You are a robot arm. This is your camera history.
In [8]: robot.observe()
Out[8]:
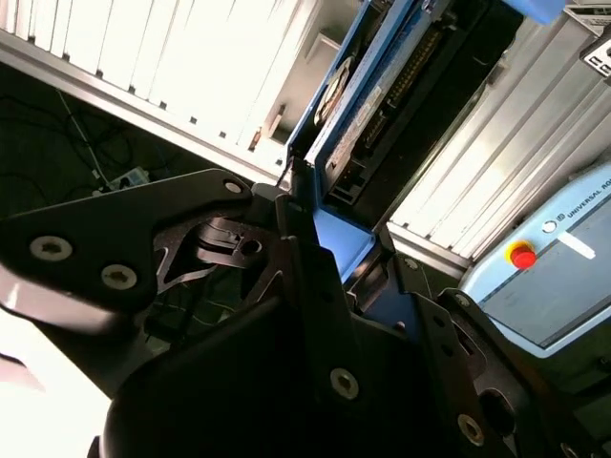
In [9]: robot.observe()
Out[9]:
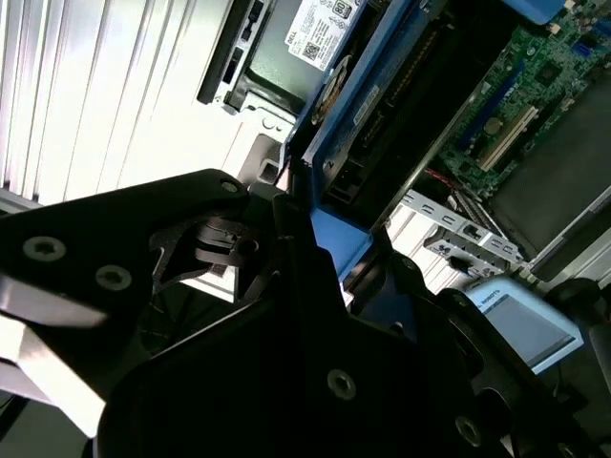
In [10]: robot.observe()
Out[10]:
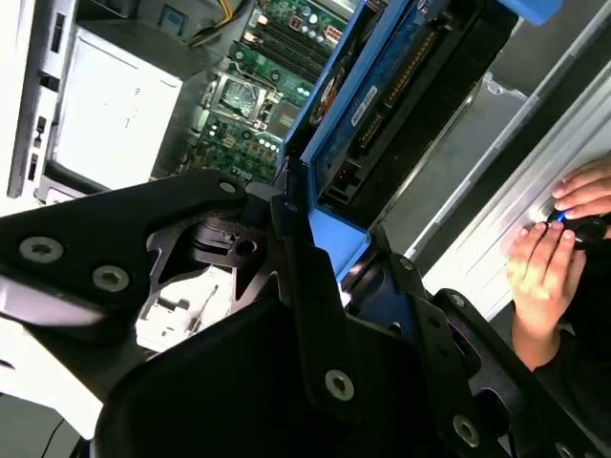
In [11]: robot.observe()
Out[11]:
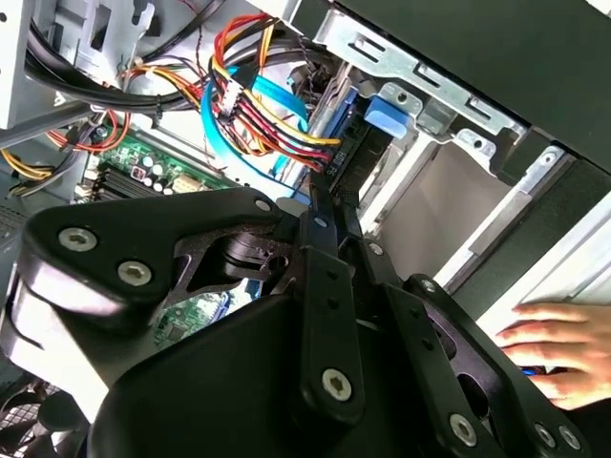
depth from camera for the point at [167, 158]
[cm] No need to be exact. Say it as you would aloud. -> thirty-one centimetres
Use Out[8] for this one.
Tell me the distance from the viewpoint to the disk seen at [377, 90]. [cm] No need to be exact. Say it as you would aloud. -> twelve centimetres
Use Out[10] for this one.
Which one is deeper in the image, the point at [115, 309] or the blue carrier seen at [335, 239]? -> the blue carrier seen at [335, 239]
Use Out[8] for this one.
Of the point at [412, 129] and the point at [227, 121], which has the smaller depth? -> the point at [412, 129]
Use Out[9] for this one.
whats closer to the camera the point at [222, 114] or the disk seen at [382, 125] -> the disk seen at [382, 125]
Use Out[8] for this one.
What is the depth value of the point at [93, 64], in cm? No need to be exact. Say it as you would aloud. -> forty-four centimetres
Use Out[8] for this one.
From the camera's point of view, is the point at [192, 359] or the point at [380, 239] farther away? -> the point at [380, 239]
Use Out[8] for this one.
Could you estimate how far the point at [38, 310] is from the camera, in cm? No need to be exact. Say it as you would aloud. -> six centimetres
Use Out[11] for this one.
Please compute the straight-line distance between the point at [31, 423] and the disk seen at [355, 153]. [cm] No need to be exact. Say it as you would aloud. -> thirty-five centimetres
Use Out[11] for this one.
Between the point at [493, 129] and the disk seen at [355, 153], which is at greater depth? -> the disk seen at [355, 153]
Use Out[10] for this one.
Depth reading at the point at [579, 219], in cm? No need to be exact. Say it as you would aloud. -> forty-six centimetres
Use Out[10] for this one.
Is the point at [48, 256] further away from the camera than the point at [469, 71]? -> no
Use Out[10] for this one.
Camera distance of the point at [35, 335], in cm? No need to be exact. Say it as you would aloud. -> six centimetres
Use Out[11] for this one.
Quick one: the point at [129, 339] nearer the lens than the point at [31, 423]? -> yes
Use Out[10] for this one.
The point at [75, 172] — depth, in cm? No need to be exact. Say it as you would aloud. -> thirty-two centimetres
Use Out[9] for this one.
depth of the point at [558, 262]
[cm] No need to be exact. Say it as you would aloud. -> thirty-five centimetres
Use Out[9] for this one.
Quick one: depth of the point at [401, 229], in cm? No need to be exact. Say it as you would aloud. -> fifty-four centimetres
